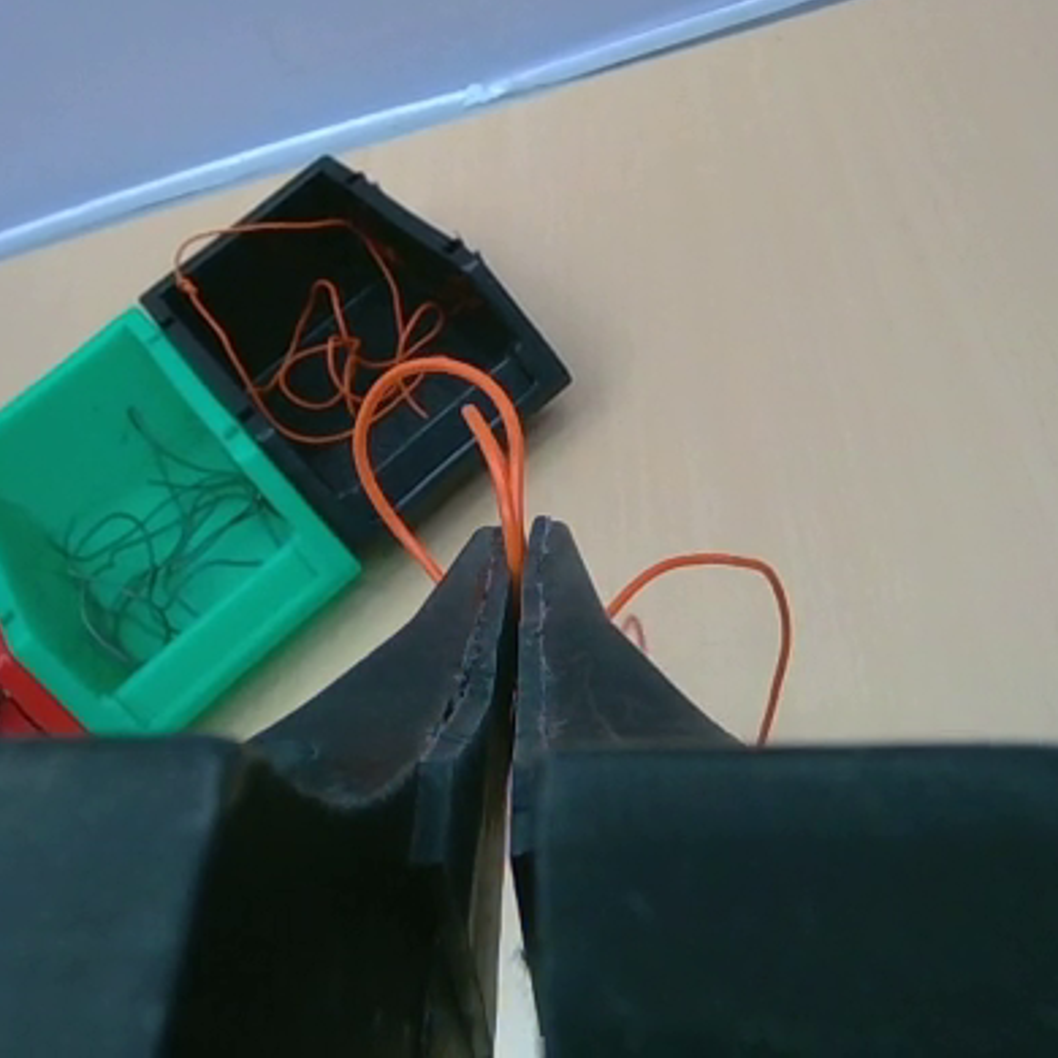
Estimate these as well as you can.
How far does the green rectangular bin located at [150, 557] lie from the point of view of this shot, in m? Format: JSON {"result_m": 0.514}
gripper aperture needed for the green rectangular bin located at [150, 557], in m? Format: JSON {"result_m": 0.117}
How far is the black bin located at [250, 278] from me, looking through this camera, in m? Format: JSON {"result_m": 0.537}
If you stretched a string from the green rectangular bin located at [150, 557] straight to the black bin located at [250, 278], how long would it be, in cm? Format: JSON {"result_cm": 14.5}
